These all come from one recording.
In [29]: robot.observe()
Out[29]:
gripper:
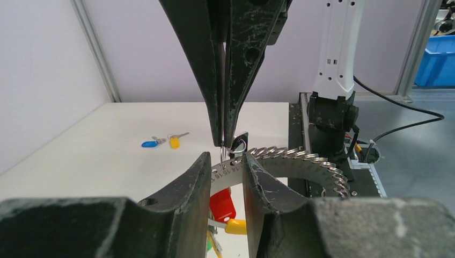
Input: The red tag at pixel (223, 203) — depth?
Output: Approx. 204 mm
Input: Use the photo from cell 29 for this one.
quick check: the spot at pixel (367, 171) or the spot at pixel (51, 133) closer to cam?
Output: The spot at pixel (367, 171)
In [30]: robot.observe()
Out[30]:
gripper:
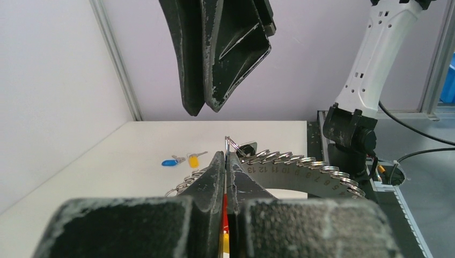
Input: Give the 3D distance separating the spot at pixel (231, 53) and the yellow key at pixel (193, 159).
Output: Approx. 485 mm
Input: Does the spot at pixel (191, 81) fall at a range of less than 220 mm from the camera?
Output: Yes
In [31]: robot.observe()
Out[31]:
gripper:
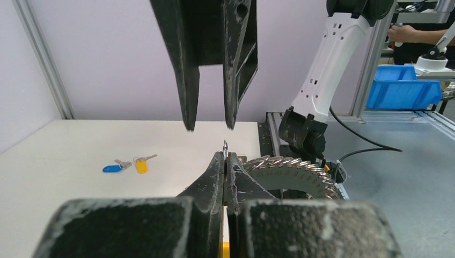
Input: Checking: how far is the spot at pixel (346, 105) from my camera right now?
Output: Approx. 774 mm
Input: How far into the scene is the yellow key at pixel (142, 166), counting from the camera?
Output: Approx. 559 mm
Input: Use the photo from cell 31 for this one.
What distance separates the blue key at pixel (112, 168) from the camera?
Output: Approx. 558 mm
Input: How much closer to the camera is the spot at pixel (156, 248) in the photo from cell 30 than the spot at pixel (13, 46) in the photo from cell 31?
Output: 620 mm
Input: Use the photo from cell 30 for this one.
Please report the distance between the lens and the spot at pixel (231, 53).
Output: Approx. 175 mm
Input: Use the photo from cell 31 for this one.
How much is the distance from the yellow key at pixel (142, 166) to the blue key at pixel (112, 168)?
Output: Approx. 73 mm
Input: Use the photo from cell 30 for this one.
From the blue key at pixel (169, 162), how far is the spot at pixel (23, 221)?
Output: Approx. 346 mm
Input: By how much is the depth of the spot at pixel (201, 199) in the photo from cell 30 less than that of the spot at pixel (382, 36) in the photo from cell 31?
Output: 574 mm
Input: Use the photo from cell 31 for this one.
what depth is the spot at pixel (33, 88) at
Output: Approx. 717 mm
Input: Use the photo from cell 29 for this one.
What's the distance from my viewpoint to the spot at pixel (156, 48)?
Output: Approx. 809 mm
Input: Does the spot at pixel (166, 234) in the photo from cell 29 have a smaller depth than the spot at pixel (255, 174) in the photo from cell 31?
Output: Yes
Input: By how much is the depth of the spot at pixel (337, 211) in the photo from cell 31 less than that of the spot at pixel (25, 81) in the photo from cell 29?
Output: 595 mm
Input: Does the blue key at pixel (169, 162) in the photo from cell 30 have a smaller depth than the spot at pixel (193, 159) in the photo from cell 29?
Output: No
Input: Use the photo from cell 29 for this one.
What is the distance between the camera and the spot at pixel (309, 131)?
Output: Approx. 575 mm
